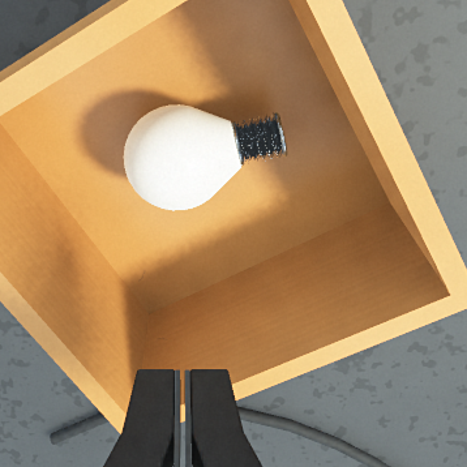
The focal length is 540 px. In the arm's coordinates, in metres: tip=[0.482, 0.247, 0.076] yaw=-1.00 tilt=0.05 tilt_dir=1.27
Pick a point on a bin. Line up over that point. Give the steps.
Bin: pixel (226, 261)
Spot straight below the gripper: (189, 226)
Gap right in the picture ~ 0.014 m
Gap up in the picture ~ -0.015 m
Picture right, in the arm's axes = (cos(yaw), sin(yaw)) = (cos(-1.00), sin(-1.00)) = (0.540, -0.841)
Picture up, in the arm's axes = (-sin(yaw), cos(yaw)) = (0.841, 0.540)
Move = gap right * picture right + gap up * picture up = 0.014 * (0.540, -0.841) + (-0.015) * (0.841, 0.540) = (-0.005, -0.020) m
New position = tip + move = (0.482, 0.247) + (-0.005, -0.020) = (0.477, 0.227) m
Length of the move = sqrt((-0.005)**2 + (-0.020)**2) = 0.021 m
Lined up before the move (within 0.02 m)? 0.021 >= 0.02, so no
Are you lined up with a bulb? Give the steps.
Bulb: pixel (193, 153)
Spot straight below the gripper: (189, 226)
Gap right in the picture ~ 0.002 m
Gap up in the picture ~ 0.042 m
Picture right, in the arm's axes = (cos(yaw), sin(yaw)) = (cos(-1.00), sin(-1.00)) = (0.540, -0.841)
Picture up, in the arm's axes = (-sin(yaw), cos(yaw)) = (0.841, 0.540)
Move = gap right * picture right + gap up * picture up = 0.002 * (0.540, -0.841) + 0.042 * (0.841, 0.540) = (0.036, 0.021) m
New position = tip + move = (0.482, 0.247) + (0.036, 0.021) = (0.518, 0.268) m
Length of the move = sqrt(0.036**2 + 0.021**2) = 0.042 m
Lined up (within 0.02 m)? 0.042 >= 0.02, so no
